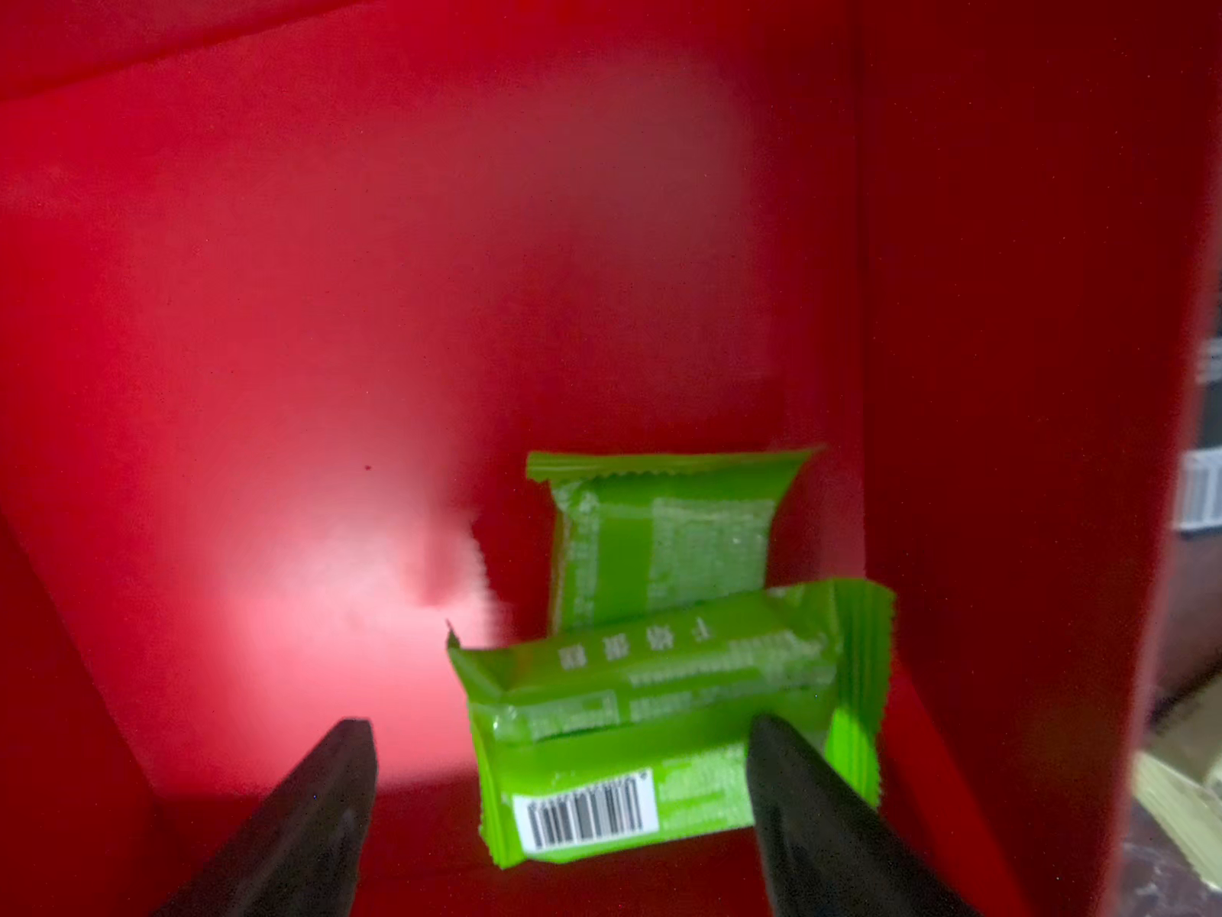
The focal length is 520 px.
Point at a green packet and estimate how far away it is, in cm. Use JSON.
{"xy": [612, 714], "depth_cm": 9.1}
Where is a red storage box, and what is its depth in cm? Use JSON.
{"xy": [261, 259], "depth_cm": 9.8}
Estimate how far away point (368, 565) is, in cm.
11.6
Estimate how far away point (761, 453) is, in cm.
10.5
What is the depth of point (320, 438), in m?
0.108
